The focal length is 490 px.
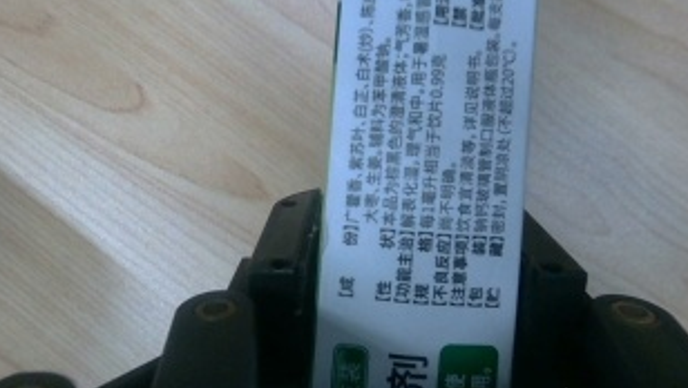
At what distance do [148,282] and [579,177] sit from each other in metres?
0.14

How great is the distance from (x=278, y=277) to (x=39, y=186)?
0.13 m

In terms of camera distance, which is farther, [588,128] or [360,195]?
[588,128]

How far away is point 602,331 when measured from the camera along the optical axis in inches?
2.67

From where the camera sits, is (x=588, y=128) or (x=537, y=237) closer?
(x=537, y=237)

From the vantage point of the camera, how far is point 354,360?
7.0 centimetres

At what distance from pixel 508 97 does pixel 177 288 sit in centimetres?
12.7

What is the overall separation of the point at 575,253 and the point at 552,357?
9.1 cm

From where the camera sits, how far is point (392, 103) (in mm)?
70

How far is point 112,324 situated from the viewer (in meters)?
0.16

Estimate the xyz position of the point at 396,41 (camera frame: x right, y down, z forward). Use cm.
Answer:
(0.7, -2.2, 7.0)

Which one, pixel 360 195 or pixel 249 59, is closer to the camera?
pixel 360 195

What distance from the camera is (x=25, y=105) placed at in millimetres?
162

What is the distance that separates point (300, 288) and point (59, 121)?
0.13 meters

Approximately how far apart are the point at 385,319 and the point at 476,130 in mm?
30

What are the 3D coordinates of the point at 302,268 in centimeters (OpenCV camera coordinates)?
(-0.7, 1.2, 7.8)

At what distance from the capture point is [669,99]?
0.510 ft

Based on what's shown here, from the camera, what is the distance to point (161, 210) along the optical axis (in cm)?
16.0

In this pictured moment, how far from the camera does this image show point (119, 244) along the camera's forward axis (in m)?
0.16

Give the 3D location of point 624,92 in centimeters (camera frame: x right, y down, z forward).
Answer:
(9.0, -3.3, 15.6)

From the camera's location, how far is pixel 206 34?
16.1cm
